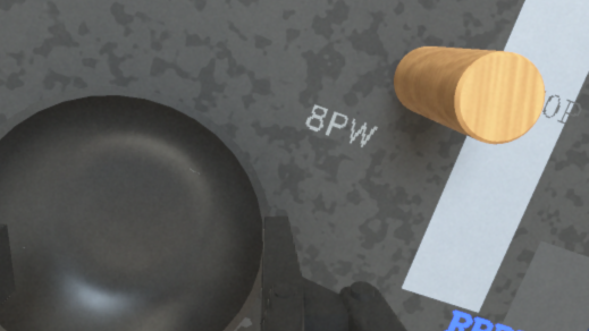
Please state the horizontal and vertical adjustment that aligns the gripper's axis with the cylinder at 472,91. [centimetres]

right 9.5 centimeters / up 4.9 centimeters

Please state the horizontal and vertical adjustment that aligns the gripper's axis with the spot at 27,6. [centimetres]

left 4.9 centimeters / up 7.4 centimeters

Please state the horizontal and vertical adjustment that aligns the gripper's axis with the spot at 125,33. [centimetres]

left 1.5 centimeters / up 6.4 centimeters

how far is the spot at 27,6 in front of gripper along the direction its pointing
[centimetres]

4.4 centimeters

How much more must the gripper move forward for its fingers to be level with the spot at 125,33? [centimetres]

4.6 centimeters

